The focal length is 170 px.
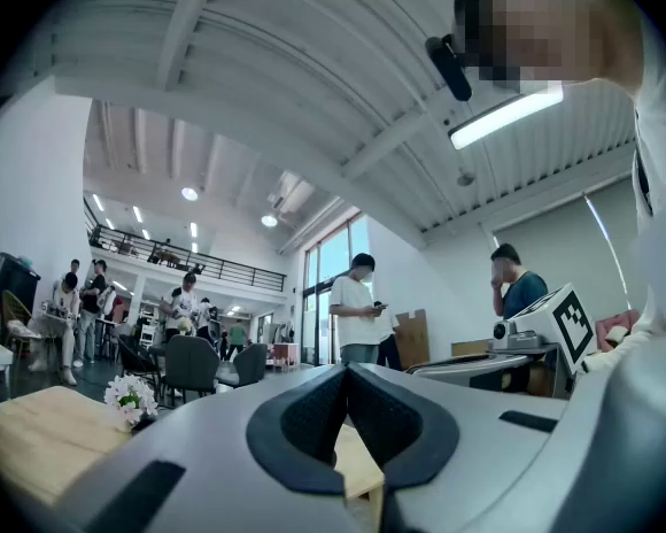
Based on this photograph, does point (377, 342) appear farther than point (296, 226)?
No

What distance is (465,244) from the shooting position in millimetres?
2404

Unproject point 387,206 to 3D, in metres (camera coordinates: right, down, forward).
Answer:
(0.742, -0.837, 2.269)

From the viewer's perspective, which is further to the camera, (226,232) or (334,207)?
(226,232)

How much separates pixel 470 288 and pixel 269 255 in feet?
21.021

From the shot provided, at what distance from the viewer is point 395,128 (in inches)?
53.16

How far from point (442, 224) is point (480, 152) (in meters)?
1.426

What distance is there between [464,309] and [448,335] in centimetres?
47.6

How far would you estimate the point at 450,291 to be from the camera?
241.5 centimetres

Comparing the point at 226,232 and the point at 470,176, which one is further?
the point at 226,232

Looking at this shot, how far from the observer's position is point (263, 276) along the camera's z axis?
6200mm

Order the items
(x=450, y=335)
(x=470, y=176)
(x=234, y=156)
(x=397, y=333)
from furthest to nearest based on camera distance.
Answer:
1. (x=234, y=156)
2. (x=397, y=333)
3. (x=450, y=335)
4. (x=470, y=176)

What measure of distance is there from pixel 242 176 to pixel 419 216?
5.088 metres

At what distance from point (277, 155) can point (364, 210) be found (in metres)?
1.212

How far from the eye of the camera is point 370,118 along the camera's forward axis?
1.362 metres

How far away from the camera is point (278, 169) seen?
15.134 feet

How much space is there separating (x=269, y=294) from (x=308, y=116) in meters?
5.670

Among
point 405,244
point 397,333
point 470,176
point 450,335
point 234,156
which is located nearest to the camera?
point 470,176

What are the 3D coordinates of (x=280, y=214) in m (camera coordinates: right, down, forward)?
(-1.806, -1.818, 5.811)

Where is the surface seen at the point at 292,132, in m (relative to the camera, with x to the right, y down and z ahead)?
(-0.412, -1.338, 1.494)

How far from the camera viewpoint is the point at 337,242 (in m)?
5.322

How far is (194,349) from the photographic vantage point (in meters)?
1.033

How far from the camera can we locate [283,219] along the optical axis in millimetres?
5916
